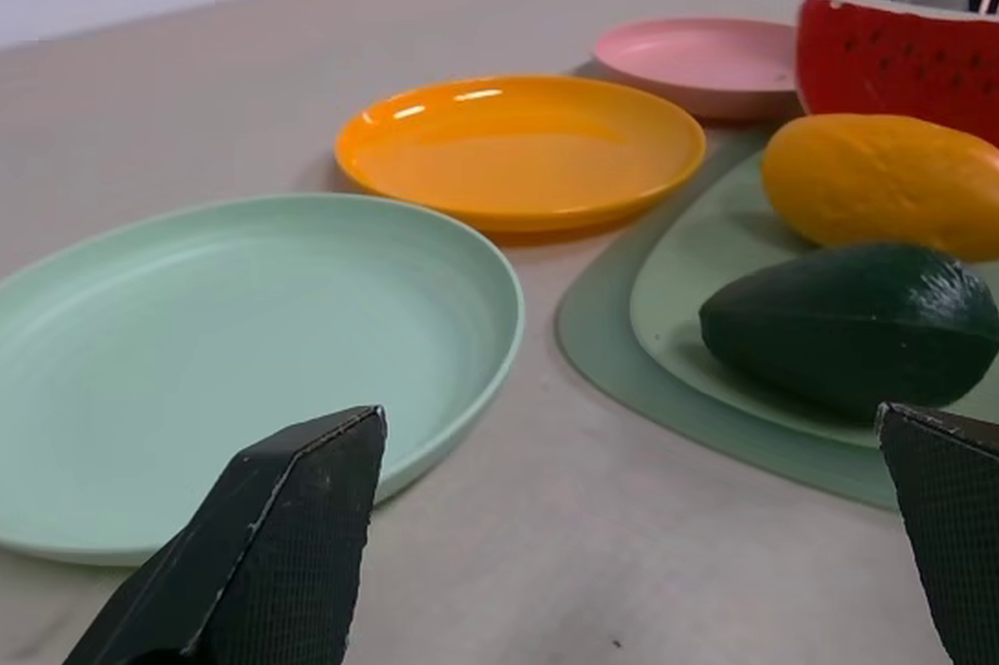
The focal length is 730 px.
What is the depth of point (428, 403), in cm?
23.6
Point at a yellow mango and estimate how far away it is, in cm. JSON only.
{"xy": [851, 179], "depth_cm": 27.9}
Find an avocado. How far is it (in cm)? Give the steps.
Pixel: (851, 327)
Endpoints: (716, 360), (993, 306)
Apparent size = sqrt((993 - 716)**2 + (360 - 306)**2) = 282 px
Physical size ~ 8.1 cm
Distance from the camera = focal length * physical size / apparent size = 730 * 8.1 / 282 = 21.0 cm
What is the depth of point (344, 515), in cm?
8.6
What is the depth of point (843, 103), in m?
0.375
